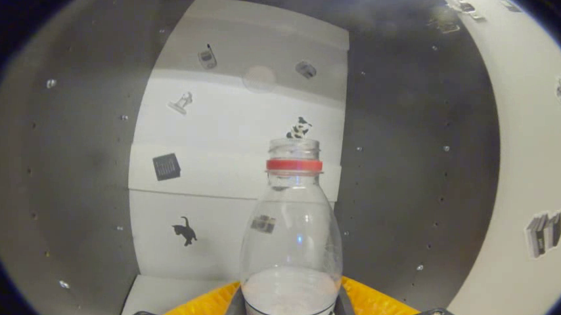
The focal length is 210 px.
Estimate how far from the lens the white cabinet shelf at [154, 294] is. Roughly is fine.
Maybe 21 cm.
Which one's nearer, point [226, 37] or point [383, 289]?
That would be point [383, 289].
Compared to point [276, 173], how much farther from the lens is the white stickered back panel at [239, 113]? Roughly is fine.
Close to 24 cm.
